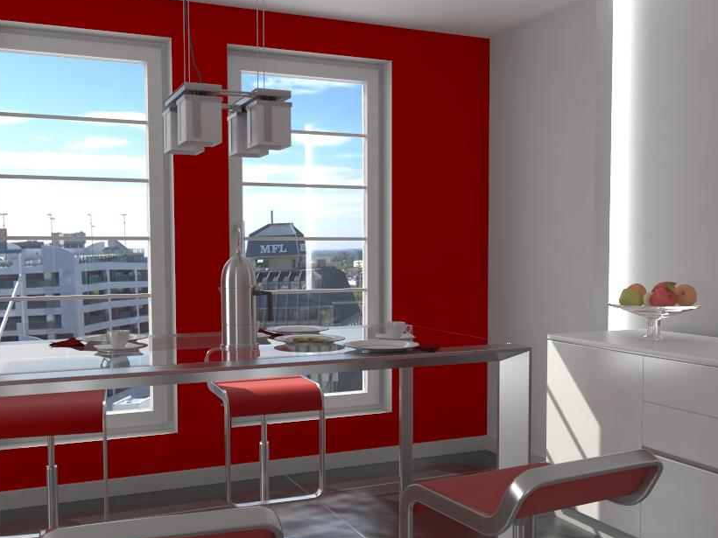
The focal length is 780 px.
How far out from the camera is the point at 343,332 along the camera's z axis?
8.66 ft

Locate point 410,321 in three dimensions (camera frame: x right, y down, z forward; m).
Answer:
(0.31, 0.32, 4.73)

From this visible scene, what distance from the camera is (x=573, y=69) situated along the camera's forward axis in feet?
13.9

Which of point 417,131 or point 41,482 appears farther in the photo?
point 417,131

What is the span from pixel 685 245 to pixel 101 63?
3.10 metres

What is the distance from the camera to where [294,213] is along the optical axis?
454cm

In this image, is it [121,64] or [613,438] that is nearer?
[613,438]

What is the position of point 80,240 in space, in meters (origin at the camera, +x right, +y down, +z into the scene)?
(-1.46, -0.15, 4.03)

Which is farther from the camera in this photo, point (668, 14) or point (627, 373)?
point (668, 14)

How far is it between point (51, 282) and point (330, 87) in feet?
6.34

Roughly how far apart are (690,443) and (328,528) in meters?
1.60

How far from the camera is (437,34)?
4771mm

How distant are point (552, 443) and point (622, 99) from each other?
1.87 metres

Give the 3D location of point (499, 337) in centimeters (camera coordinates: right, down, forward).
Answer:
(88, 43, 486)

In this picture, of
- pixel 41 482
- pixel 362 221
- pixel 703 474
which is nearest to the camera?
pixel 703 474

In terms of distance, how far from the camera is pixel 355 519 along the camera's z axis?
3.67m

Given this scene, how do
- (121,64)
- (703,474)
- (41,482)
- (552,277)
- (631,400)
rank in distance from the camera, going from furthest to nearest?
(552,277) > (121,64) > (41,482) > (631,400) > (703,474)

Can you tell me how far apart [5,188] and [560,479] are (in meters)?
3.32

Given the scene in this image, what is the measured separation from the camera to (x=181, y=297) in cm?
414

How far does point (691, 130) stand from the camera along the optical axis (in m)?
3.79

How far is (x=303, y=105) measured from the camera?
14.9 ft

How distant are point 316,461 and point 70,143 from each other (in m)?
2.21

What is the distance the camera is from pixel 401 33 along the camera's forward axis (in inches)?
184
